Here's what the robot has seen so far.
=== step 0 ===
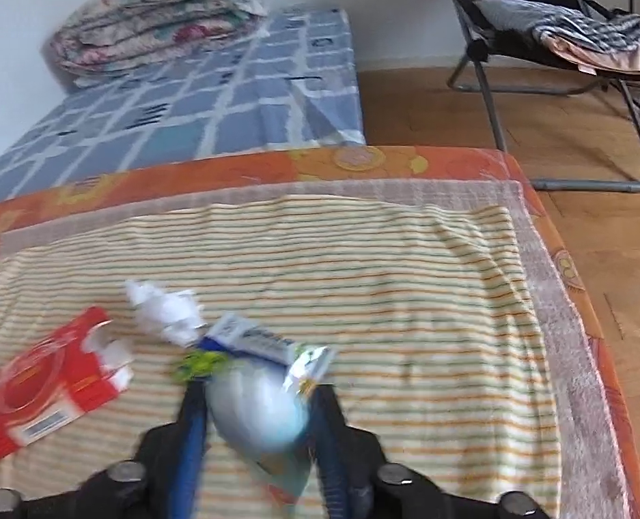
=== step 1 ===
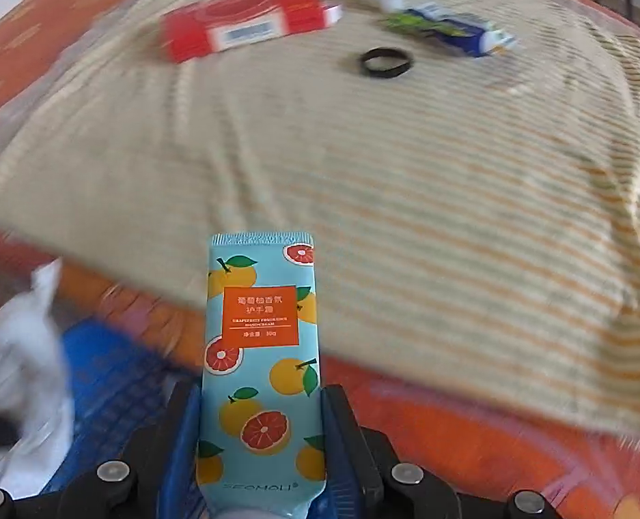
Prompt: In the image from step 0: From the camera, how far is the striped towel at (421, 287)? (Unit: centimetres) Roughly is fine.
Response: 33 cm

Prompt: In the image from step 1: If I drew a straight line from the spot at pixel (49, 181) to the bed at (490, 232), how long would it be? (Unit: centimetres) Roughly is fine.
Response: 30 cm

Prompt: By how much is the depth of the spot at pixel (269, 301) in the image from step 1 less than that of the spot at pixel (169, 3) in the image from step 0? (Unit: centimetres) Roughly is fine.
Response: 93 cm

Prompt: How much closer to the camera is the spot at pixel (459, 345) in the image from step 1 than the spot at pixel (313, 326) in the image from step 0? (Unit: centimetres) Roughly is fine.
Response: 13 cm

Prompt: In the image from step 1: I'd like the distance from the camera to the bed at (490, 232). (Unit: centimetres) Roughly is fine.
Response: 22 cm

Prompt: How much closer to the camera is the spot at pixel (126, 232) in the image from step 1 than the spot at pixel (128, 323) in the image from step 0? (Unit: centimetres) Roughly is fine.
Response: 10 cm

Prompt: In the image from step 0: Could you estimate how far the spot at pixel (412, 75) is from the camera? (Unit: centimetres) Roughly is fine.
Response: 156 cm

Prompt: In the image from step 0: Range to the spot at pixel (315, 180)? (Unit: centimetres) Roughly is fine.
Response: 49 cm

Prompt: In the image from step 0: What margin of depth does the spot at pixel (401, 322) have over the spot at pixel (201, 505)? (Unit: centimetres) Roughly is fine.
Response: 9 cm

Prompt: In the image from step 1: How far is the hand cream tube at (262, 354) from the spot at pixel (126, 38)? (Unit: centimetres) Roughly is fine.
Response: 39 cm

